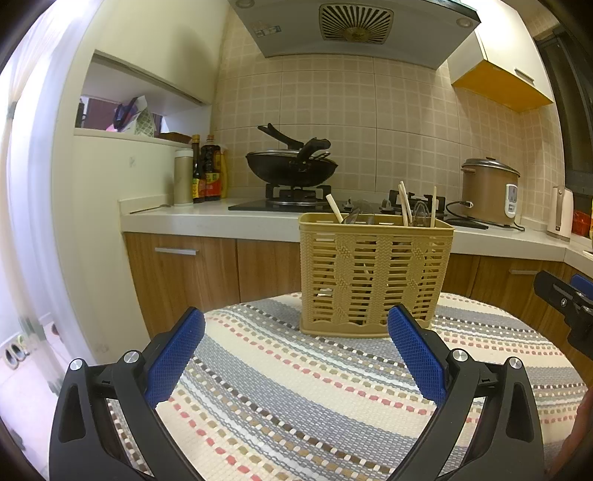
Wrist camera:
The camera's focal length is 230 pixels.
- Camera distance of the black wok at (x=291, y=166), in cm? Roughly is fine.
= 64
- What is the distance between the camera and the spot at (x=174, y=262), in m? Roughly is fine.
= 0.56
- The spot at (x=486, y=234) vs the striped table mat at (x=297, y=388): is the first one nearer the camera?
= No
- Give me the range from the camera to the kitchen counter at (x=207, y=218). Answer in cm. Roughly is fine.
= 50
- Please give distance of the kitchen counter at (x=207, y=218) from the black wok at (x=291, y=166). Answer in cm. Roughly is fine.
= 29
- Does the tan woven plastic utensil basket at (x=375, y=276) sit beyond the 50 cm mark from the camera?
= No
